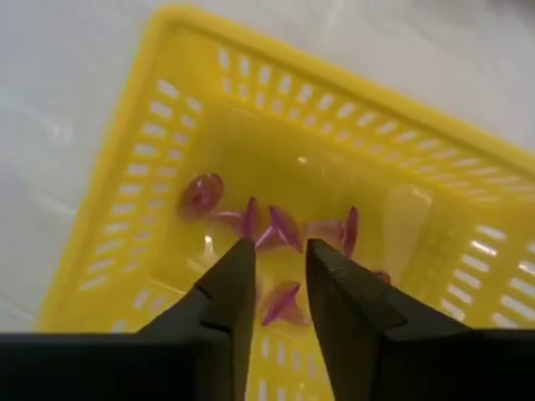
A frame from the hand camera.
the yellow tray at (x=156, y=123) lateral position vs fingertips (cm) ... 4.2 to the left
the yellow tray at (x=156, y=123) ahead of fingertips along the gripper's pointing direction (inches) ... 1.0
